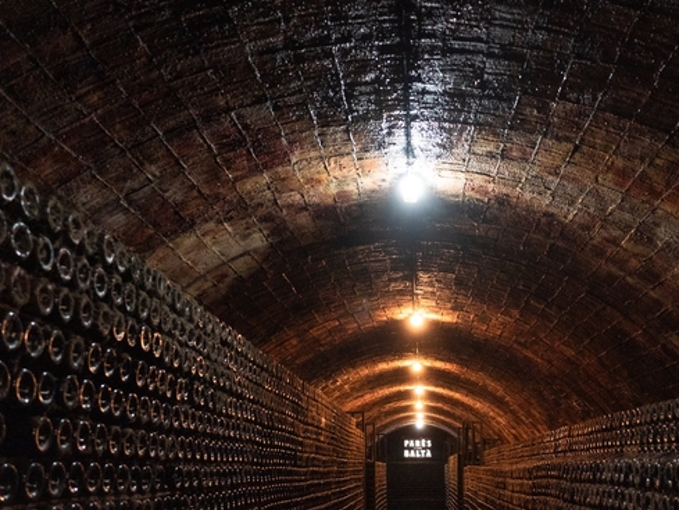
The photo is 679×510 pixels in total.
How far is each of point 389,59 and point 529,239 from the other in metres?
4.12

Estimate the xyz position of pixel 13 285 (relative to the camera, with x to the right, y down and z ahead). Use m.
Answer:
(-1.33, 0.12, 3.76)

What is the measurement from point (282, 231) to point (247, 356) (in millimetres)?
1844

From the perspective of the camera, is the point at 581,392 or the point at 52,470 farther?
the point at 581,392

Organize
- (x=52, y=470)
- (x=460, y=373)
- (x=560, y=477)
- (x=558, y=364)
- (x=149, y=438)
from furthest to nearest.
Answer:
1. (x=460, y=373)
2. (x=558, y=364)
3. (x=560, y=477)
4. (x=149, y=438)
5. (x=52, y=470)

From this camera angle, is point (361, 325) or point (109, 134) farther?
point (361, 325)

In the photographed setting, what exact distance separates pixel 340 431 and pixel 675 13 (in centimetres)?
1270

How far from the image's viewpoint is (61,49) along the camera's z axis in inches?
202

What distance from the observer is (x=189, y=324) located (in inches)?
239

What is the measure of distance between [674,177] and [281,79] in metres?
3.15

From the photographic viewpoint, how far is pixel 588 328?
38.2 ft

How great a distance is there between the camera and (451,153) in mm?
7668

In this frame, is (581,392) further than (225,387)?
Yes

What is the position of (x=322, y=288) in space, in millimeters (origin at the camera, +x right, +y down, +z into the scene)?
(-216, 437, 11890)

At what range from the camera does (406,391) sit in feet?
82.2

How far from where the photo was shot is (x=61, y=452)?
419 centimetres

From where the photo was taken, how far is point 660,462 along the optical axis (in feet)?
19.3

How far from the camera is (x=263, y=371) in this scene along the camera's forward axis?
8.74 metres

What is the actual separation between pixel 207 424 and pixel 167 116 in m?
2.23

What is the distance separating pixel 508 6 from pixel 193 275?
17.4ft

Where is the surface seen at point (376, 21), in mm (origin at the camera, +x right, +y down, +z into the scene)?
(229, -1421, 5465)

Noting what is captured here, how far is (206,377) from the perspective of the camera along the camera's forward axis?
21.4ft

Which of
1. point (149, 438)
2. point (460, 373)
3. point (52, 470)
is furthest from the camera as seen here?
point (460, 373)
